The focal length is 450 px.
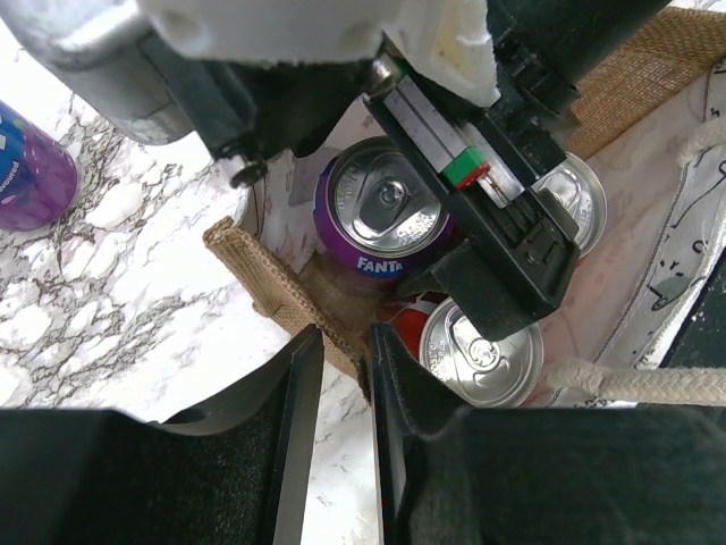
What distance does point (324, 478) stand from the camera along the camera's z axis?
0.280 metres

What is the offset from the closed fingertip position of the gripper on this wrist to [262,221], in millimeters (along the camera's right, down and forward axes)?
(-32, -40, 17)

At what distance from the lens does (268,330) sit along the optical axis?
0.289m

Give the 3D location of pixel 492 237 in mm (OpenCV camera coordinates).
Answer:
(26, -8, 93)

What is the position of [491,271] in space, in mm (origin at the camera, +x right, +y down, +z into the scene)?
(27, -1, 96)

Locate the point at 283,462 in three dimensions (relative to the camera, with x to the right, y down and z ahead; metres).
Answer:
(-0.015, 0.033, 0.080)

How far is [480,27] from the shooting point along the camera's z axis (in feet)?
0.264

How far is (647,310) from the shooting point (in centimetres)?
15.8

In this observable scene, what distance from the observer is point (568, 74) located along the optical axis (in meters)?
0.109

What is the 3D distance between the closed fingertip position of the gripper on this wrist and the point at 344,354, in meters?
0.007

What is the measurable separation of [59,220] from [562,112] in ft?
0.991

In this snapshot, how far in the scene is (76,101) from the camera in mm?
297

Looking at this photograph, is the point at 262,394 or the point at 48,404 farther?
the point at 48,404

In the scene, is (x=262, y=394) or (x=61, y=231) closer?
(x=262, y=394)

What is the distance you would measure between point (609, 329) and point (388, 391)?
11.7 cm

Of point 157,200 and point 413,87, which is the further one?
point 157,200

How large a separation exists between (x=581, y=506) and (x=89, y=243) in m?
0.324

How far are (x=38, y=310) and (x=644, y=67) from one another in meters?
0.364

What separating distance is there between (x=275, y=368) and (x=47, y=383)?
249mm

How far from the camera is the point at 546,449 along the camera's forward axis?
0.105 feet

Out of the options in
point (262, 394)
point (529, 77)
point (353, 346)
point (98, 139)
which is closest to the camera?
point (262, 394)

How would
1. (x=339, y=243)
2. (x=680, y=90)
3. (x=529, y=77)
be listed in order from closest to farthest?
(x=529, y=77) → (x=339, y=243) → (x=680, y=90)

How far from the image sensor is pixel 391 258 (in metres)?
0.190

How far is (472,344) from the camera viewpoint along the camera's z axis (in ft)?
0.598

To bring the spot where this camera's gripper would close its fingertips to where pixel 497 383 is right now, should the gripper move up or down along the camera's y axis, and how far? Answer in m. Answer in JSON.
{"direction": "down", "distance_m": 0.024}

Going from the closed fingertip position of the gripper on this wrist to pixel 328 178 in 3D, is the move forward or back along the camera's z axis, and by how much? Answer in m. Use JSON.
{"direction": "forward", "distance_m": 0.042}

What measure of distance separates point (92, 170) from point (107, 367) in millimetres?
129
